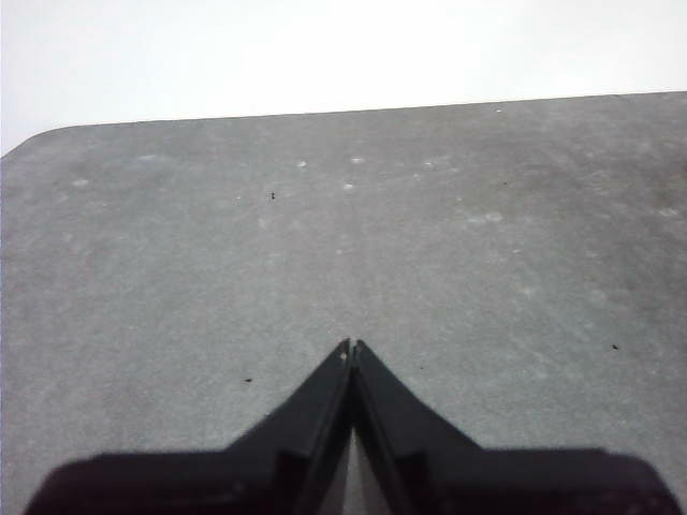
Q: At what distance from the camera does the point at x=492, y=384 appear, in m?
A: 0.271 m
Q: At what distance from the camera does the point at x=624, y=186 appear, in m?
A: 0.477 m
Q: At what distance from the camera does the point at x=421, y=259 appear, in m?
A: 0.380 m
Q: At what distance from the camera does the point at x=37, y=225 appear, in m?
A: 0.444 m
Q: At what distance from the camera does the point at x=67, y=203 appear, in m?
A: 0.482 m
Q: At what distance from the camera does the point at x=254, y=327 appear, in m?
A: 0.317 m
